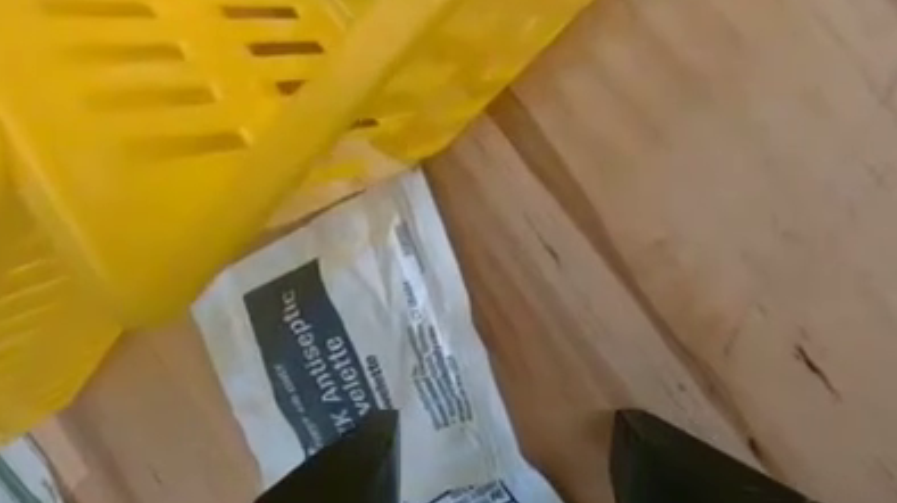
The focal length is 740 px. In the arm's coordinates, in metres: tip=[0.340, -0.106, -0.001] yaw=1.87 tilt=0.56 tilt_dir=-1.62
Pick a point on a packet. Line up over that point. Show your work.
Packet: at (445, 417)
Where the gripper would land: (539, 420)
Error right in the picture ≈ -0.016 m
Error up in the picture ≈ -0.001 m
Picture right, in the arm's axes = (cos(yaw), sin(yaw)) = (cos(1.87), sin(1.87)) = (-0.295, 0.956)
Picture up, in the arm's axes = (-sin(yaw), cos(yaw)) = (-0.956, -0.295)
Move = error right × picture right + error up × picture up = -0.016 × (-0.295, 0.956) + (-0.001) × (-0.956, -0.295) = (0.006, -0.015) m
Target = tip + move = (0.340, -0.106) + (0.006, -0.015) = (0.346, -0.121) m
Length of the move = √(0.006² + (-0.015)²) = 0.016 m
Lined up before the move (within 0.02 m)? 0.016 < 0.02, so yes
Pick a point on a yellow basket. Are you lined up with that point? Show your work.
Yellow basket: at (117, 108)
Where the gripper would land: (539, 420)
Error right in the picture ≈ -0.032 m
Error up in the picture ≈ 0.045 m
Picture right, in the arm's axes = (cos(yaw), sin(yaw)) = (cos(1.87), sin(1.87)) = (-0.295, 0.956)
Picture up, in the arm's axes = (-sin(yaw), cos(yaw)) = (-0.956, -0.295)
Move = error right × picture right + error up × picture up = -0.032 × (-0.295, 0.956) + 0.045 × (-0.956, -0.295) = (-0.034, -0.044) m
Target = tip + move = (0.340, -0.106) + (-0.034, -0.044) = (0.306, -0.150) m
Length of the move = √((-0.034)² + (-0.044)²) = 0.056 m
Lined up (within 0.02 m)? 0.056 ≥ 0.02, so no
